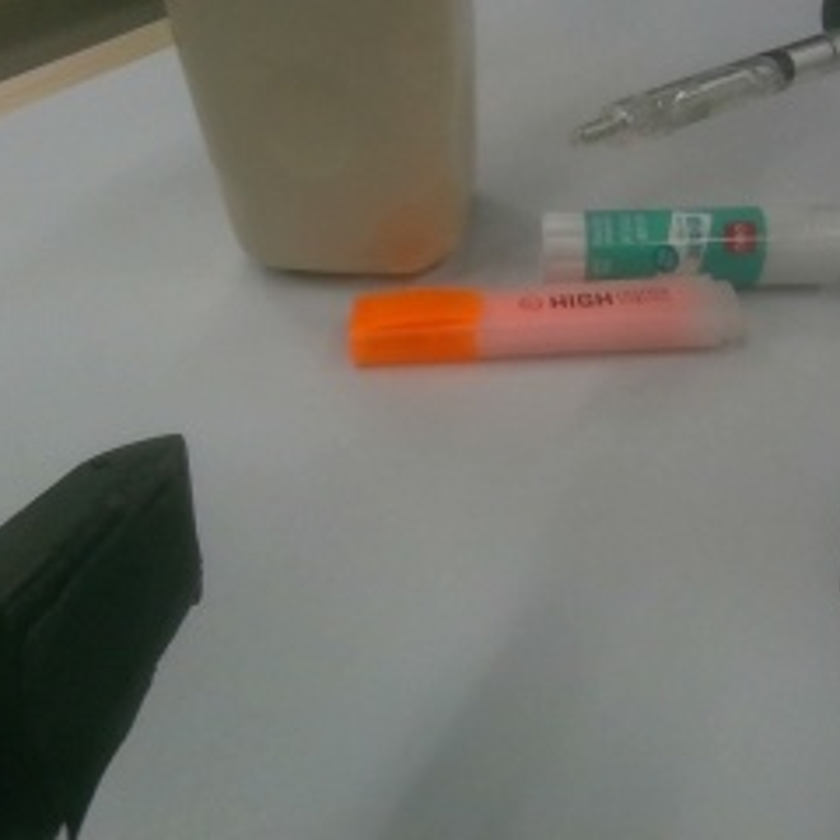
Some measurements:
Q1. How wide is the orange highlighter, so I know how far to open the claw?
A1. 21 millimetres

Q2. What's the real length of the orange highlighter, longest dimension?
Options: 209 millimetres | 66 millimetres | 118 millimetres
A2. 118 millimetres

